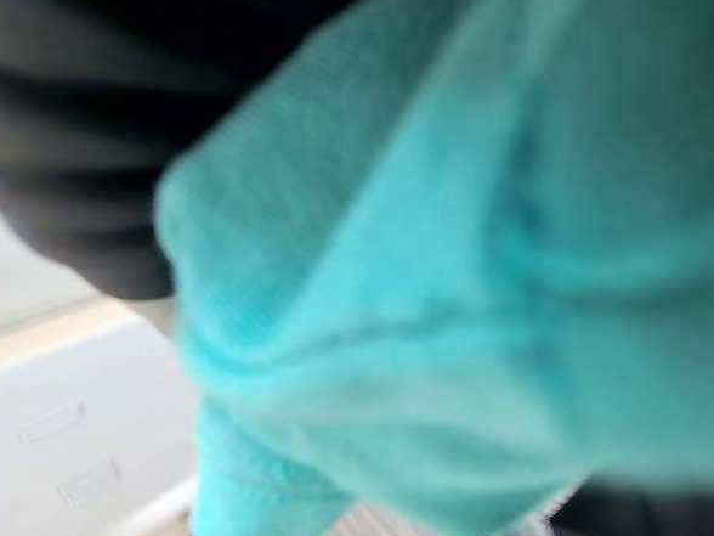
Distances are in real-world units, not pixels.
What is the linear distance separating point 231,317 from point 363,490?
4.9 cm

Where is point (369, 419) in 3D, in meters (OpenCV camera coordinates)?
(0.002, 0.030, 0.071)

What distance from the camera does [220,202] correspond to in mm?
67

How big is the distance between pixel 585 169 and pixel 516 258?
1.5 cm

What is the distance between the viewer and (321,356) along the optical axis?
0.07 metres

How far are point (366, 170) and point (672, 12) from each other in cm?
6.2

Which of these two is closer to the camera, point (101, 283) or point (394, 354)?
point (394, 354)

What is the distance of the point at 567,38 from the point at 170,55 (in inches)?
2.38

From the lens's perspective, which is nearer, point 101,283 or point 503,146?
point 503,146

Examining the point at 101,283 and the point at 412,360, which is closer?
the point at 412,360

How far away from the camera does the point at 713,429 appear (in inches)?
2.03

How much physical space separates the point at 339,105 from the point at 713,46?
0.07 meters

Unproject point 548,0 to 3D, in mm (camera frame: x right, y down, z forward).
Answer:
(27, -37, 52)

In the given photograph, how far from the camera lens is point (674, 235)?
4.8 cm

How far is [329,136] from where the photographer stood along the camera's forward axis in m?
0.06

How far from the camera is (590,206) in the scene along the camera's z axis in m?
0.05

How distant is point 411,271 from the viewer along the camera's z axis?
6.1 cm

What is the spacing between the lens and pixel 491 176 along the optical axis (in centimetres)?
5.6

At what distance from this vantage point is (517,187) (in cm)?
5.6

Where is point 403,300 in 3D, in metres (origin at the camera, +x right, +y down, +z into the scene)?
(0.008, 0.005, 0.061)
